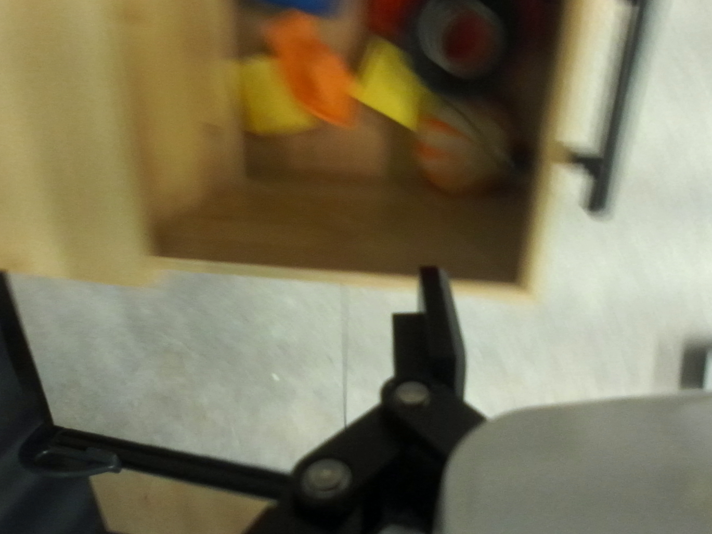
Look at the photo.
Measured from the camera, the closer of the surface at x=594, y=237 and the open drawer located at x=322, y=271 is the open drawer located at x=322, y=271.
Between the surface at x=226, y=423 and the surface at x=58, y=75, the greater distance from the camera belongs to the surface at x=226, y=423.
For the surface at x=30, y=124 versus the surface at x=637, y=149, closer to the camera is the surface at x=30, y=124.
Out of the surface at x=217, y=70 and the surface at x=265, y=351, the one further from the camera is the surface at x=265, y=351.
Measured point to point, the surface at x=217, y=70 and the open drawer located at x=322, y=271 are 157 mm apart.
